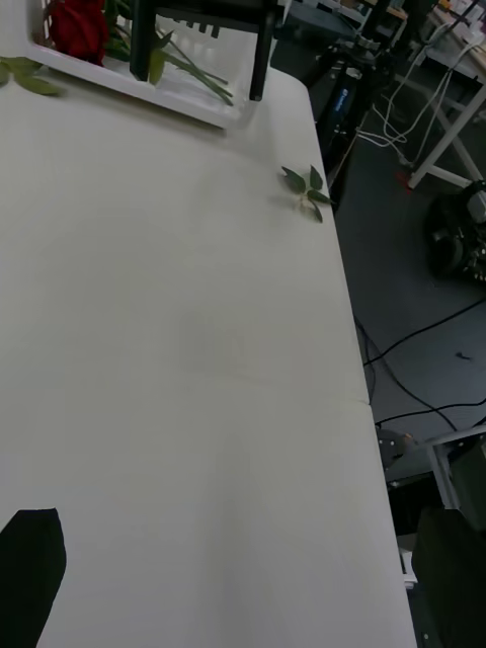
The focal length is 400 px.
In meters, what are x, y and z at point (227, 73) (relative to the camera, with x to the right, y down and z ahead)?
(-0.027, -0.507, 0.795)

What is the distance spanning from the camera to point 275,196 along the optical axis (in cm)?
62.7

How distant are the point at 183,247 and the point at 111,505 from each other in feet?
0.986

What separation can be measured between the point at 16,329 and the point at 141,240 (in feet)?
0.581

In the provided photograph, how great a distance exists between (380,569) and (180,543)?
0.178 metres

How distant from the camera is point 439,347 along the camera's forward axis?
5.786 ft

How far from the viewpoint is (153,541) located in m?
0.294

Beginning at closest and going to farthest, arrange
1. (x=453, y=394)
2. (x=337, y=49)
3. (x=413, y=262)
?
(x=337, y=49) → (x=453, y=394) → (x=413, y=262)

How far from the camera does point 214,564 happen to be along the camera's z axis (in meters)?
0.298

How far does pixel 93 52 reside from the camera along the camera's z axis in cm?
62.1

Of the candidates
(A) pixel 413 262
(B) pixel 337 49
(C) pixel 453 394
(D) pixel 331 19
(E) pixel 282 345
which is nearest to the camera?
(E) pixel 282 345

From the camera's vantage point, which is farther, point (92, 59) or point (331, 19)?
point (331, 19)

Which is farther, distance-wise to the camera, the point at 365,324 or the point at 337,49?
the point at 365,324

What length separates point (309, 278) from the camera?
0.538m

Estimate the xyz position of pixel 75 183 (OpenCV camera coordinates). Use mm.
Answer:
(-204, -174, 487)

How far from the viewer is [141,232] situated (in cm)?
47.7

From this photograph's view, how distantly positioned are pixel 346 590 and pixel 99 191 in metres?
0.496

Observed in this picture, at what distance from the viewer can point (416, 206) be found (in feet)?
8.206

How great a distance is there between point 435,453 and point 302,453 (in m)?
0.373

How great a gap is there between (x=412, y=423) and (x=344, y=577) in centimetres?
126.6

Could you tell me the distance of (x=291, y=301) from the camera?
499mm

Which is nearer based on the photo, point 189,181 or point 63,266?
point 63,266

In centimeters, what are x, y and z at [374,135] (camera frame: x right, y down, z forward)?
(99.2, -140.9, 293.2)
